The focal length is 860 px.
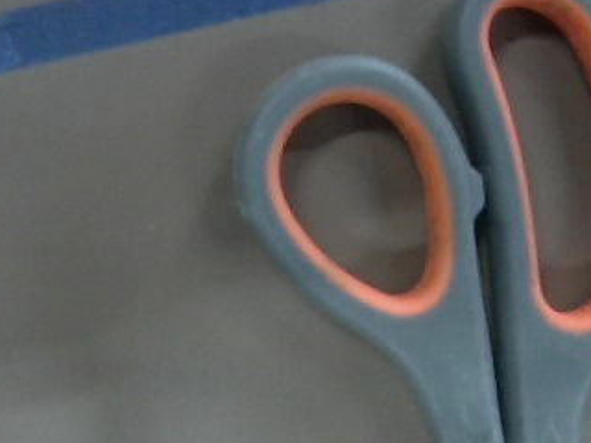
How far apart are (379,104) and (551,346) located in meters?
0.055

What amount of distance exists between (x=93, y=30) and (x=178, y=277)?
47 mm

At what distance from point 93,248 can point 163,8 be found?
0.148 feet

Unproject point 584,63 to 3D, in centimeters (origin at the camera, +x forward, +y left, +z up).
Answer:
(16.4, -5.5, 3.0)

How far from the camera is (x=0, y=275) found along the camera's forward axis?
15.4cm

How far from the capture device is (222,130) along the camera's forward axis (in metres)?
0.158

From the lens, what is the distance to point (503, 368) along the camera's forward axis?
0.526 feet

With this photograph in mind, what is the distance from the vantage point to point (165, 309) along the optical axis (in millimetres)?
159

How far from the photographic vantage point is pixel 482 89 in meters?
0.157

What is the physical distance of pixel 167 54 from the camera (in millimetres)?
156

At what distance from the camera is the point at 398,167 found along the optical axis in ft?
0.534

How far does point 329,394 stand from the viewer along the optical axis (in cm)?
16.4

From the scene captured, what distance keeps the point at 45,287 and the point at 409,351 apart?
2.64 inches

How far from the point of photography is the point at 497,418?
15.9 centimetres

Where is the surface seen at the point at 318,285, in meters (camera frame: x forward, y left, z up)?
(0.156, -0.004, -0.012)

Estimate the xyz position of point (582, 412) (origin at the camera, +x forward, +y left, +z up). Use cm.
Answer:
(16.2, -5.5, -3.6)

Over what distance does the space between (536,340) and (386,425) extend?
3.3 centimetres
